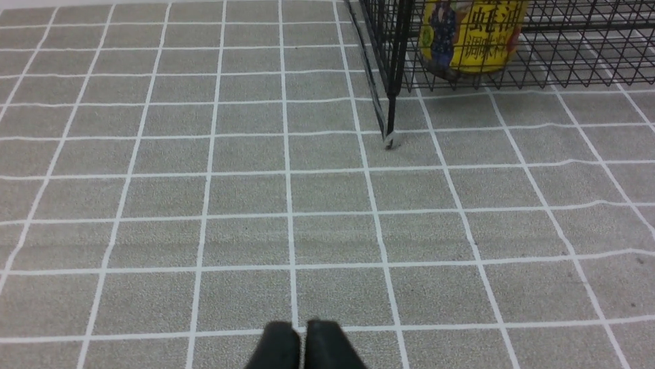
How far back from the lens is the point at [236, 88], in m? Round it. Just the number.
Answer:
0.43
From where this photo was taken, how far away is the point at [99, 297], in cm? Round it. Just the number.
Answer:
28
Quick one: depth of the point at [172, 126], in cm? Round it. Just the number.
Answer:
39
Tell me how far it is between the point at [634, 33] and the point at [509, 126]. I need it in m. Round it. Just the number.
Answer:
0.18
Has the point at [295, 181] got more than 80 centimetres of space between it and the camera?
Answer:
No
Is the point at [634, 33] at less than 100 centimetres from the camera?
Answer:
Yes
